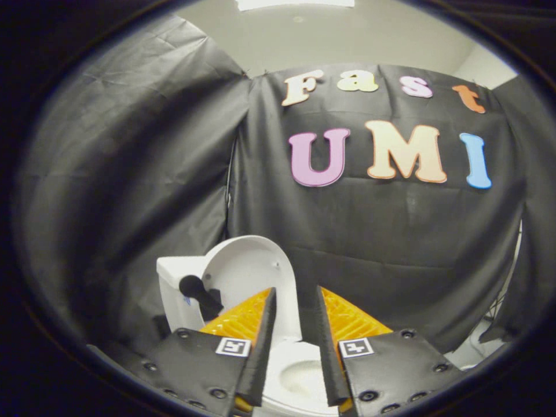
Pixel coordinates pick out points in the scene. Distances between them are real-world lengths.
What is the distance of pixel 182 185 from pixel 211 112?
0.47m

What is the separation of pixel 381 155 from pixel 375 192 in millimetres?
173

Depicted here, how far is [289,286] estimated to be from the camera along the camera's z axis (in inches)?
19.33

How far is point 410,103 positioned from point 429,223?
2.051 ft

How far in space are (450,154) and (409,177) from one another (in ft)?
0.76

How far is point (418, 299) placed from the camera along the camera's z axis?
1.619 feet

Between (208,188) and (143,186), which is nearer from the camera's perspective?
(143,186)

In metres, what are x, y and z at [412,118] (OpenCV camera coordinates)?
(0.551, -0.457, 0.567)

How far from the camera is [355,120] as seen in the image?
2.313ft

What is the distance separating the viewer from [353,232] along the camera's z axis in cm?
67.5

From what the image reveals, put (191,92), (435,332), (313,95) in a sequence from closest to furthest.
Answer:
(435,332) → (191,92) → (313,95)

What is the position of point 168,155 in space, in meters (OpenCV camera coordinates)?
(-0.459, -0.251, 0.665)

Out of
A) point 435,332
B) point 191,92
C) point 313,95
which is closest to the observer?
point 435,332

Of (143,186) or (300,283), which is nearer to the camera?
(143,186)

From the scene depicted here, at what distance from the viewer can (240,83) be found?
0.98 meters

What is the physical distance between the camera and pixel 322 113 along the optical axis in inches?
31.63

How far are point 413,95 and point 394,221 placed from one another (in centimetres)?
71.0

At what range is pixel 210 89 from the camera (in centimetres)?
80.4

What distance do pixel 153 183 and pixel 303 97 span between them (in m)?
0.88

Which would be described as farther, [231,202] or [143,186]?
[231,202]

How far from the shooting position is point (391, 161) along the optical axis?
608 mm

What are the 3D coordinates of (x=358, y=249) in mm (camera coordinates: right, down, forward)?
(302, 180, 654)

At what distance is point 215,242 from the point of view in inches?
29.20
